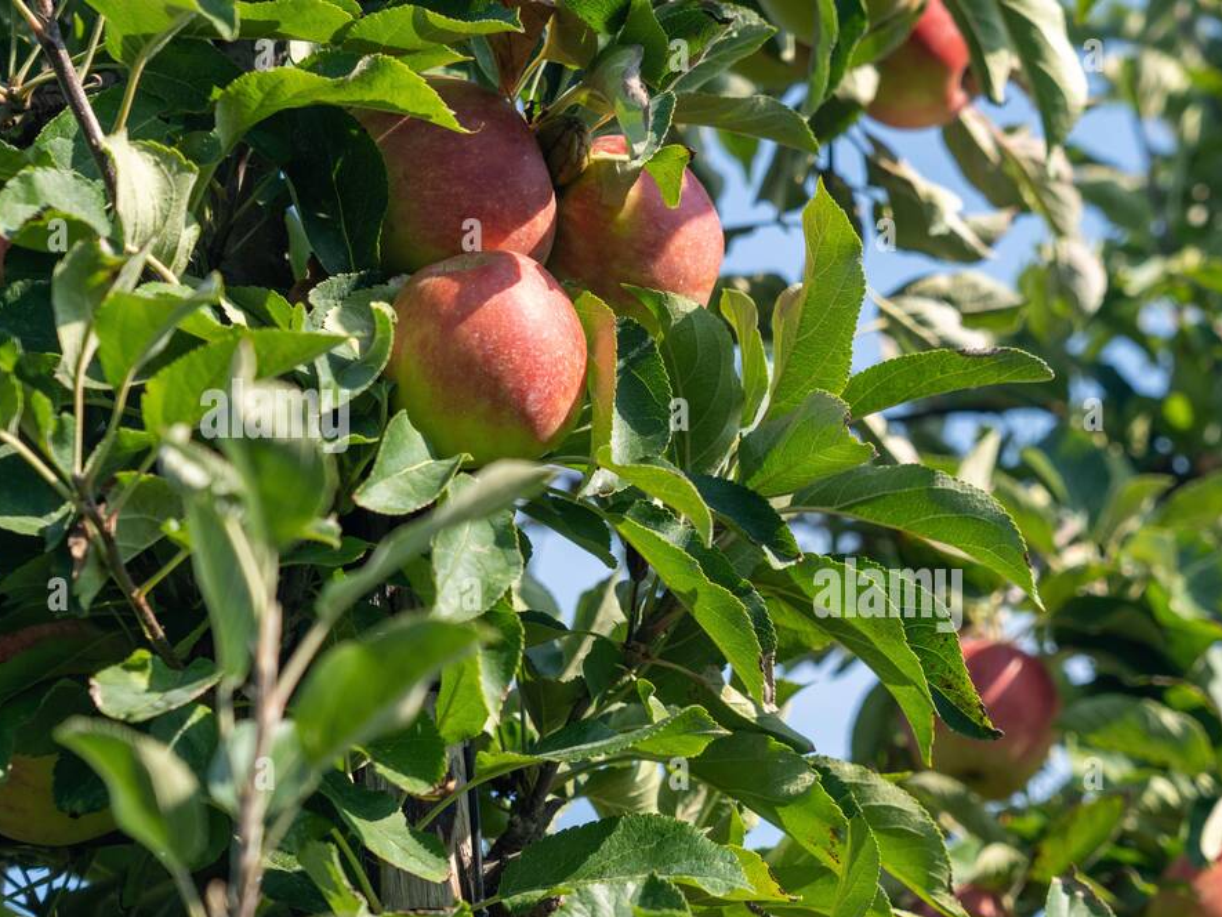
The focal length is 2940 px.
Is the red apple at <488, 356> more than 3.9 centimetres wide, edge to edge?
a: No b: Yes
b
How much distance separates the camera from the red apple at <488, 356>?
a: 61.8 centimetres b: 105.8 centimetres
b
